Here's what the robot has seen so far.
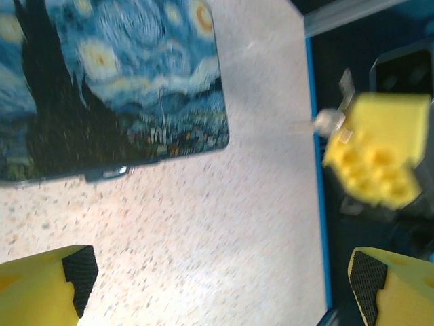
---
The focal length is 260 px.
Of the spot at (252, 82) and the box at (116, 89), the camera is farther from the spot at (252, 82).
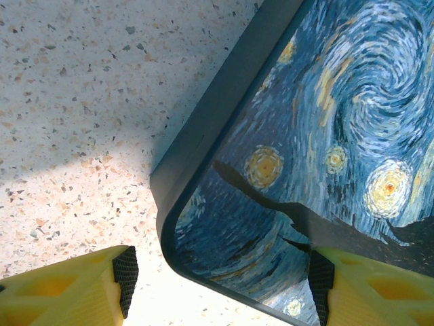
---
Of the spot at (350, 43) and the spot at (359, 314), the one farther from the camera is the spot at (350, 43).
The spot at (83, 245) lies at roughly 13.7 centimetres from the camera.
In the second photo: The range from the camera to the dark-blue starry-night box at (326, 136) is 8.5 centimetres.
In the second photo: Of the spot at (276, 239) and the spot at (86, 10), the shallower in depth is the spot at (276, 239).
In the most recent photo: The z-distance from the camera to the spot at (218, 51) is 14.7 centimetres.
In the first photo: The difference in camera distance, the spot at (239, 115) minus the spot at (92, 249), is 29.6 centimetres.
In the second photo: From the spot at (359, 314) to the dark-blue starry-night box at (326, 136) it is 5.0 centimetres.
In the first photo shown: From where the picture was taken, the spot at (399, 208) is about 15.1 centimetres away.
